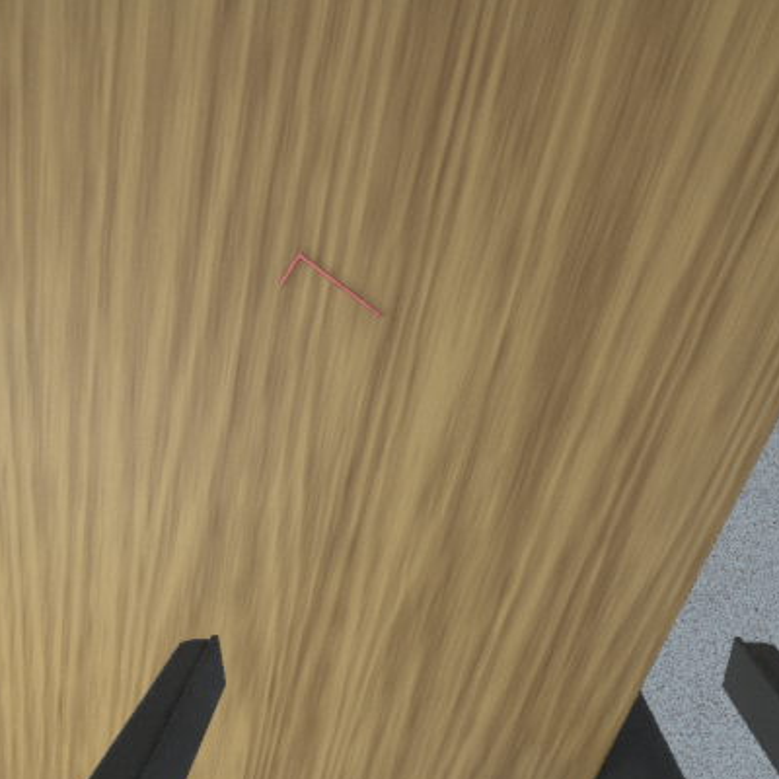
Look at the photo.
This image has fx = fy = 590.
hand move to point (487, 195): 2.8 centimetres right / 7.7 centimetres up / 27.6 centimetres forward
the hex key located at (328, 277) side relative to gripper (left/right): Left
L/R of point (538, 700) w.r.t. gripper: Right
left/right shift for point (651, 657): 16.5 centimetres right
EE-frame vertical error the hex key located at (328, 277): 3.5 centimetres up
